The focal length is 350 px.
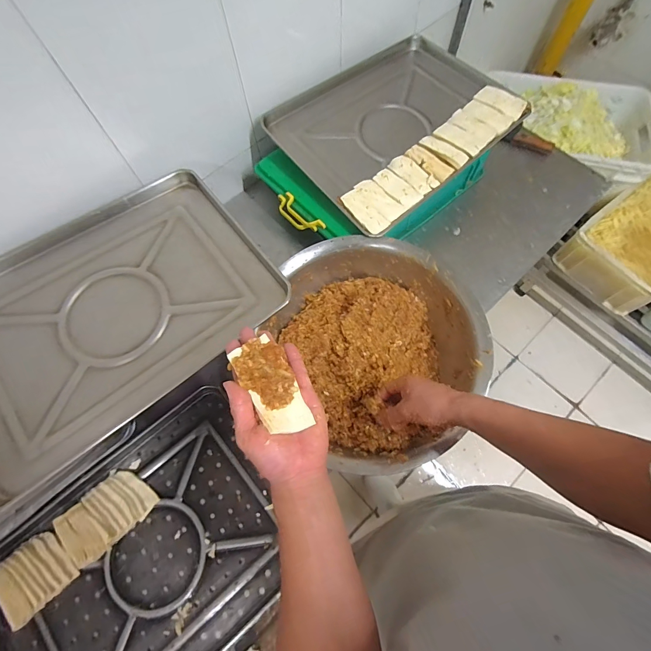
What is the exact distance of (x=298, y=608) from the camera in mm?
348

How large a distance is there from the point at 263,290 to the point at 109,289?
302 millimetres

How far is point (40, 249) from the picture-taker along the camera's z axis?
2.265 ft

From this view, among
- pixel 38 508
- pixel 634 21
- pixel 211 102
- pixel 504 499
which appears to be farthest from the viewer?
pixel 634 21

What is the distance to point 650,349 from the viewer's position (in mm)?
1440

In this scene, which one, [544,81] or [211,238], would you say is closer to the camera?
[211,238]

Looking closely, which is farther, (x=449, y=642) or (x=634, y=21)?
(x=634, y=21)

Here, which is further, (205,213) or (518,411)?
(205,213)

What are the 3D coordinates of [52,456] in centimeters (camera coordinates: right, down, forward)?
(-44.3, 21.3, 56.9)

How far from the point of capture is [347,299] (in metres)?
0.802

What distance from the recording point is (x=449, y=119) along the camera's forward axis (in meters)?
0.889

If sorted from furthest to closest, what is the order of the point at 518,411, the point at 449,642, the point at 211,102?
the point at 211,102 → the point at 518,411 → the point at 449,642

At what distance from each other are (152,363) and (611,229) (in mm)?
1757

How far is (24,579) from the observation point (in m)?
0.646

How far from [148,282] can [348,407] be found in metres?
0.459

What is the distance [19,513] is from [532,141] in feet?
4.981

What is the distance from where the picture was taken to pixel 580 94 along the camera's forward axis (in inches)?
57.44

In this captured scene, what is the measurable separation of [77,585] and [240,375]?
2.068 ft

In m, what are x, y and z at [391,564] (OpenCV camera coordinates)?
(0.092, 0.333, 0.488)

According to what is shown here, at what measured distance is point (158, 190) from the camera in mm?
736

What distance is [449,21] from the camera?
43.20 inches

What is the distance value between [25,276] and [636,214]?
2067 millimetres

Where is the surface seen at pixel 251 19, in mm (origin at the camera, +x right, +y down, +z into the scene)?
(-177, -733, 839)
